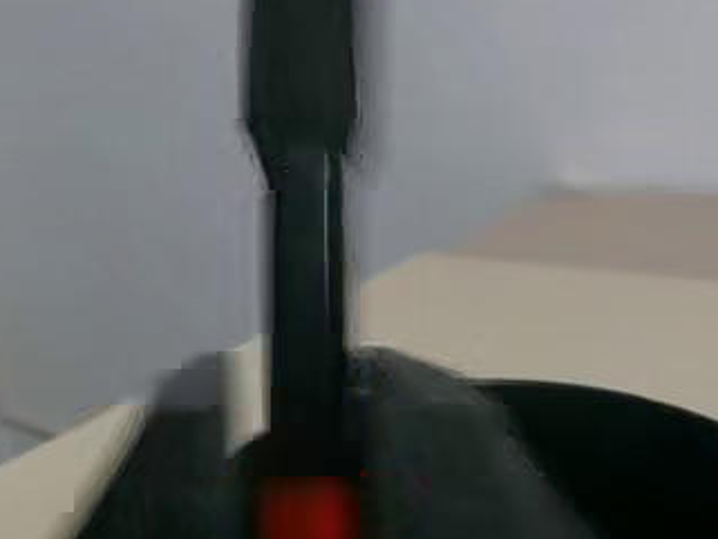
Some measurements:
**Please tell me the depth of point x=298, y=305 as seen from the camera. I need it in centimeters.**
Estimated at 8.9 centimeters.

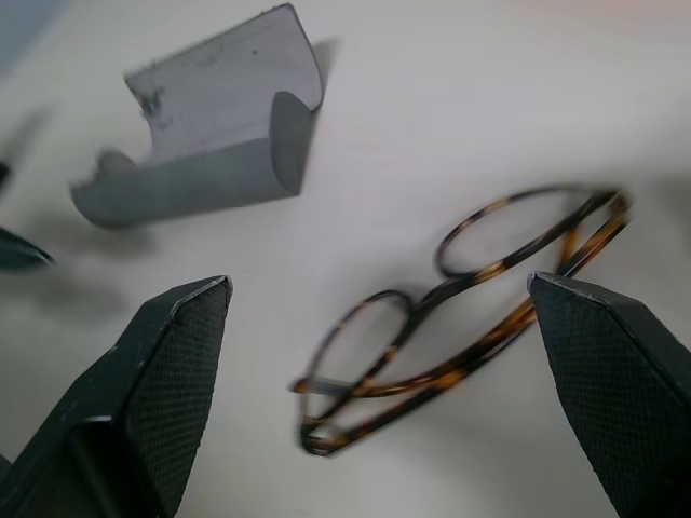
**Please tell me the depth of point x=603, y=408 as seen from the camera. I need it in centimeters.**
Estimated at 7.3 centimeters.

